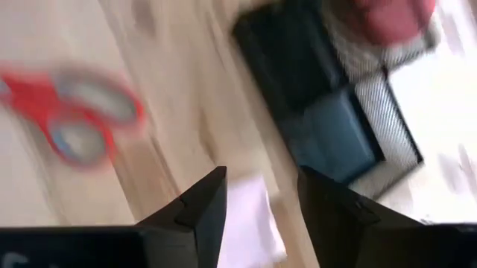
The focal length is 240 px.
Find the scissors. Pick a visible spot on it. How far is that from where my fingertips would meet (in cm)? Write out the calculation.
Where the fingertips would meet: pixel (266, 175), depth ≈ 10.9 cm
Scissors: pixel (77, 103), depth ≈ 18.5 cm
Ahead = object depth − fingertip depth = 18.5 − 10.9 = 7.6 cm
Right of the fingertips ≈ -13.9 cm
Down from the fingertips ≈ -4.2 cm
Straight-line distance = √(ahead² + right² + down²) = √(7.6² + (-13.9)² + (-4.2)²) = 16.4 cm
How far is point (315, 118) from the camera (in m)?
0.254
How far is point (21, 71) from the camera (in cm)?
17.4
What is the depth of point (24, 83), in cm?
17.2
